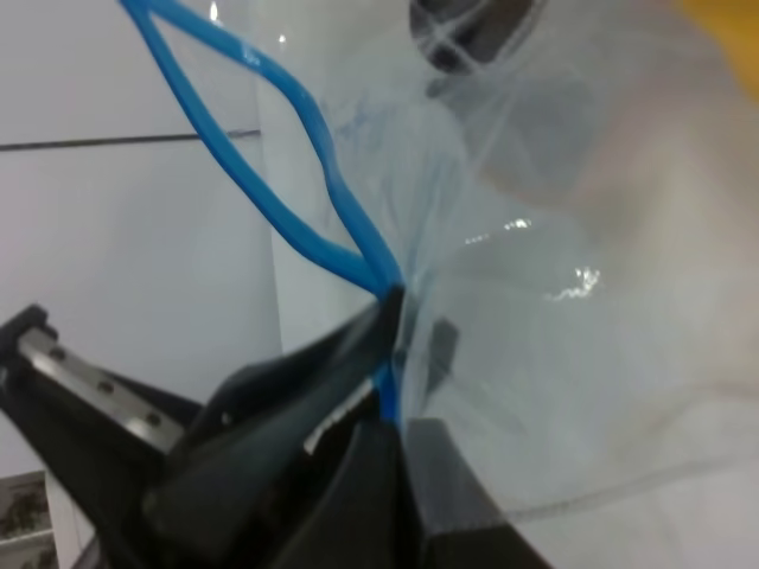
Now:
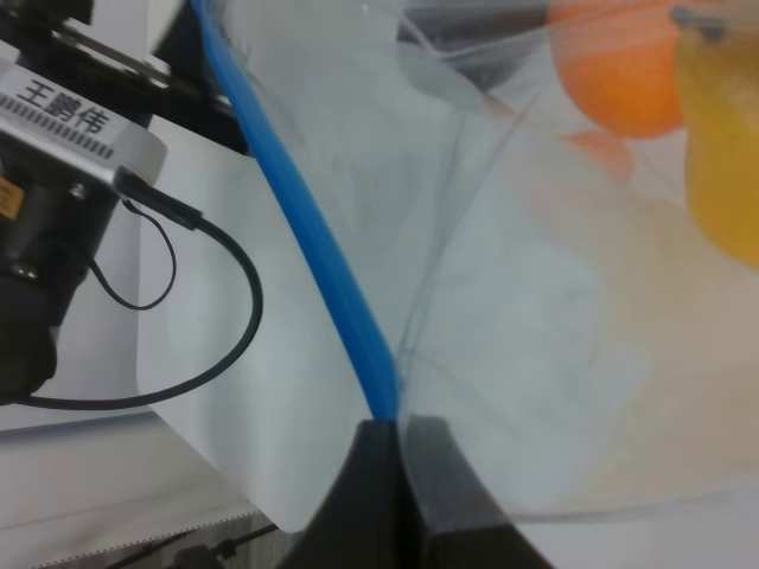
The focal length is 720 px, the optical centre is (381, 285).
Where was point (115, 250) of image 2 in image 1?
[250, 261]
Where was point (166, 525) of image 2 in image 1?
hidden
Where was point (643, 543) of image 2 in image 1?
out of view
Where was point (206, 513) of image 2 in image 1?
hidden
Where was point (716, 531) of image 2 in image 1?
out of view
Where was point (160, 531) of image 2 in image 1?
hidden
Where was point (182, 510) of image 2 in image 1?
hidden
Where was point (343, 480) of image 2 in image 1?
on the gripper
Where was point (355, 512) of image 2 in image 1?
on the gripper
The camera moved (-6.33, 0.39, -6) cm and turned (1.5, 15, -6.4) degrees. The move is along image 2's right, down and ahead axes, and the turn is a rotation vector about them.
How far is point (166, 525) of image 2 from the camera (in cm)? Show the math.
In image 1: hidden, so can't triangulate
Depth by eye ≈ 151.8 cm
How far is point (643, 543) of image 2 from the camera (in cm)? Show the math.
In image 1: out of view, so can't triangulate
Depth by eye ≈ 33.0 cm
